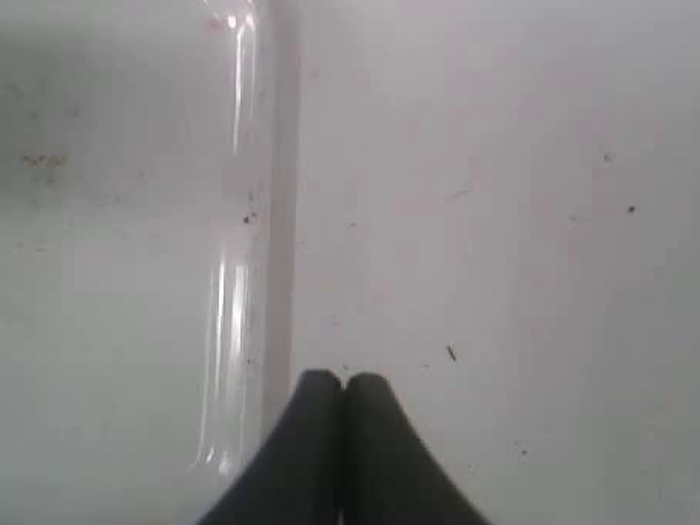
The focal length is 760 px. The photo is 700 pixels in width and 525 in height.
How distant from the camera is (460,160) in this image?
10.05 inches

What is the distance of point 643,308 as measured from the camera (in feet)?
0.812

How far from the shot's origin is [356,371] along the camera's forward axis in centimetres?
24.4

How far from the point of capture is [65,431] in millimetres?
239

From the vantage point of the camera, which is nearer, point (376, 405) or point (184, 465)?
point (376, 405)

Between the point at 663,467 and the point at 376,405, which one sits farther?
the point at 663,467

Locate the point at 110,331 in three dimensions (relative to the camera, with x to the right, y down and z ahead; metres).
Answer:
(-0.077, 0.022, 0.244)

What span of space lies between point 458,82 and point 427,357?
0.311 feet

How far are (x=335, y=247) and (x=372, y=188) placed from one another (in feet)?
0.077

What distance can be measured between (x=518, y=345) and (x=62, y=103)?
0.172 m

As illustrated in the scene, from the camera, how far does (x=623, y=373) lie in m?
0.244

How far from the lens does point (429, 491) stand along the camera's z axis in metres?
0.085

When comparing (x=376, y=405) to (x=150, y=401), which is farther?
(x=150, y=401)

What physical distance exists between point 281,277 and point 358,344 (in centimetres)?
3.3

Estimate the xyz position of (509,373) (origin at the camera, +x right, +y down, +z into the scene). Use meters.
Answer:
(0.051, 0.035, 0.244)

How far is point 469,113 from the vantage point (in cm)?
25.8

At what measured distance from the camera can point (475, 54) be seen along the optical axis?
0.261 metres

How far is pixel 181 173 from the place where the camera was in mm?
252

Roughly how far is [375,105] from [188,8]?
0.240 ft

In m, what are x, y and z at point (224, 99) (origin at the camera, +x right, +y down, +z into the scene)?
(-0.043, -0.056, 0.256)

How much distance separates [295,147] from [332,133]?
0.013 m
